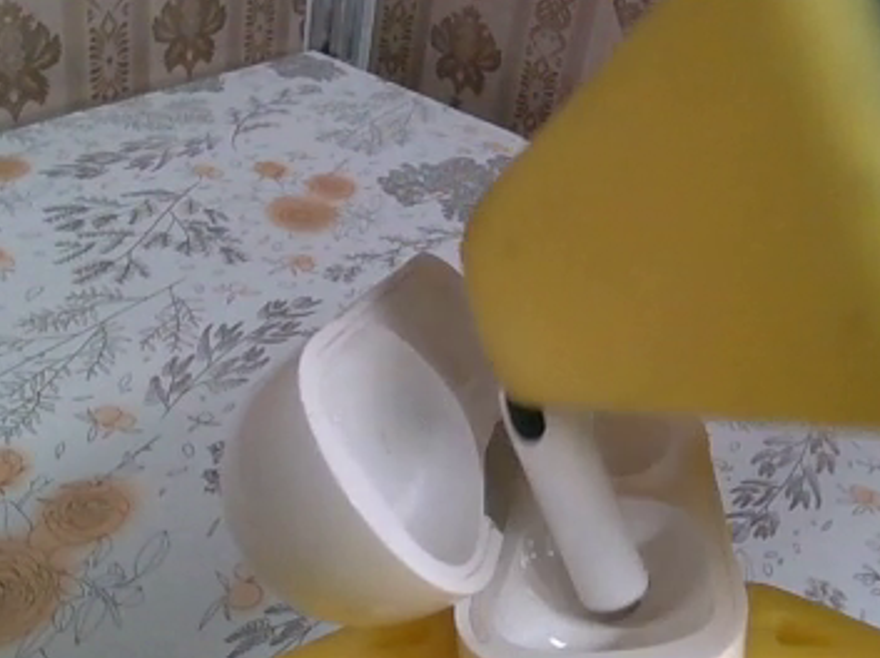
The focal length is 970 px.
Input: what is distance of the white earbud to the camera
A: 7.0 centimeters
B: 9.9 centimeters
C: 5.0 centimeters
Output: A
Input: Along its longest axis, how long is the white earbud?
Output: 1.6 centimeters
